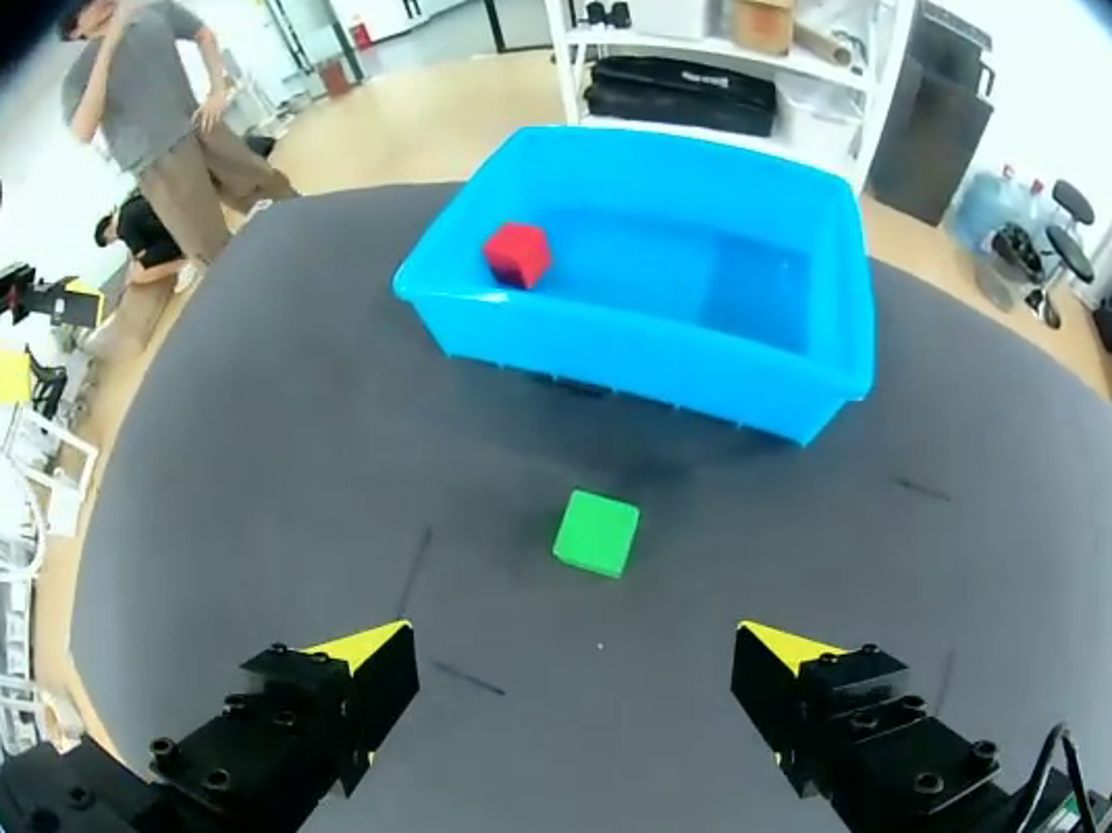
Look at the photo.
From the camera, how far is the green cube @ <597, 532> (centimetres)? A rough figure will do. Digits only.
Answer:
19
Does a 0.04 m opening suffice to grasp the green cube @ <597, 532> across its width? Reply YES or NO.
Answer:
YES
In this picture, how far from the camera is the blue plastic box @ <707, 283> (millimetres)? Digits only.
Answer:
254
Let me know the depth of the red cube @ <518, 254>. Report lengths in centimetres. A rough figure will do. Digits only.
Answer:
24
